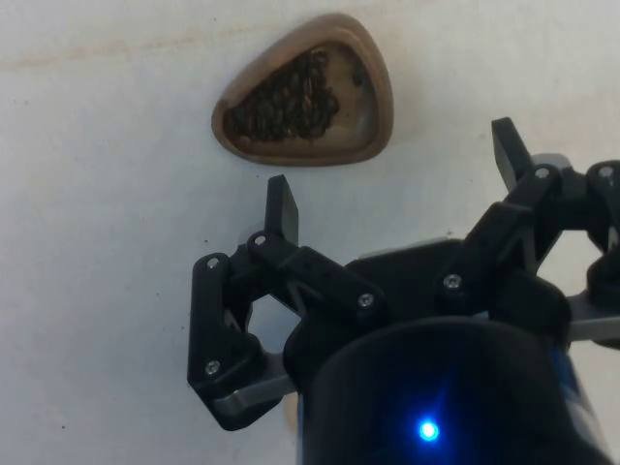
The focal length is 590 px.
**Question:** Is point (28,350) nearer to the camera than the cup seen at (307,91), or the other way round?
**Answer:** cup seen at (307,91)

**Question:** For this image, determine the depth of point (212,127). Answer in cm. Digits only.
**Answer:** 32

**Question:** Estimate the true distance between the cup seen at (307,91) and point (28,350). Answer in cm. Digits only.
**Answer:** 28

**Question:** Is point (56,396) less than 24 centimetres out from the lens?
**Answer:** No.

